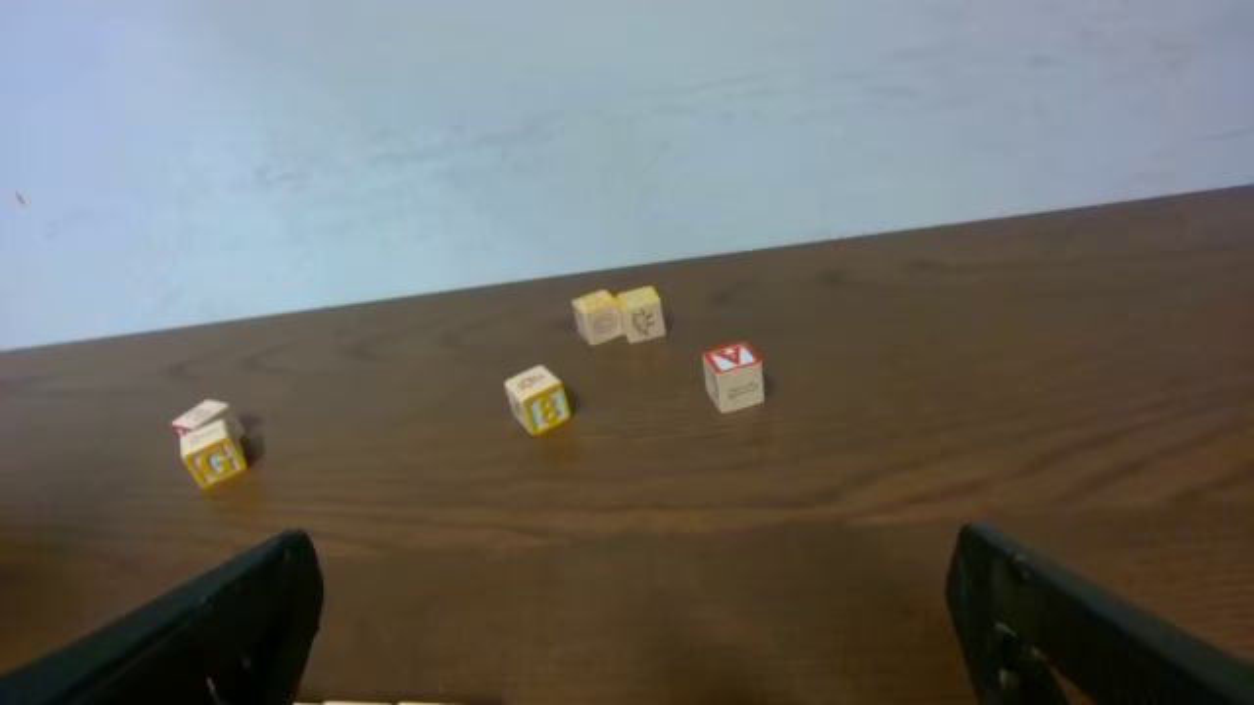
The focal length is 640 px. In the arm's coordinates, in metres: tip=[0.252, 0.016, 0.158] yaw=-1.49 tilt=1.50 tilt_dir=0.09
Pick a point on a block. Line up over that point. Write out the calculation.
Block: pixel (533, 388)
Spot straight below the gripper: below the picture
Offset right in the picture ≈ -0.084 m
Offset up in the picture ≈ 0.275 m
Picture right, in the arm's axes = (cos(yaw), sin(yaw)) = (cos(-1.49), sin(-1.49)) = (0.081, -0.997)
Picture up, in the arm's axes = (-sin(yaw), cos(yaw)) = (0.997, 0.081)
Move = offset right * picture right + offset up * picture up = -0.084 * (0.081, -0.997) + 0.275 * (0.997, 0.081) = (0.267, 0.106) m
Target = tip + move = (0.252, 0.016) + (0.267, 0.106) = (0.519, 0.122) m
Distance to move = sqrt(0.267^2 + 0.106^2) = 0.287 m
Lined up before moving (within 0.02 m)? 0.287 >= 0.02, so no
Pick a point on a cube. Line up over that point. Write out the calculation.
Cube: pixel (637, 302)
Spot straight below the gripper: below the picture
Offset right in the picture ≈ -0.015 m
Offset up in the picture ≈ 0.363 m
Picture right, in the arm's axes = (cos(yaw), sin(yaw)) = (cos(-1.49), sin(-1.49)) = (0.081, -0.997)
Picture up, in the arm's axes = (-sin(yaw), cos(yaw)) = (0.997, 0.081)
Move = offset right * picture right + offset up * picture up = -0.015 * (0.081, -0.997) + 0.363 * (0.997, 0.081) = (0.361, 0.044) m
Target = tip + move = (0.252, 0.016) + (0.361, 0.044) = (0.613, 0.060) m
Distance to move = sqrt(0.361^2 + 0.044^2) = 0.364 m
Lined up before moving (within 0.02 m)? 0.364 >= 0.02, so no
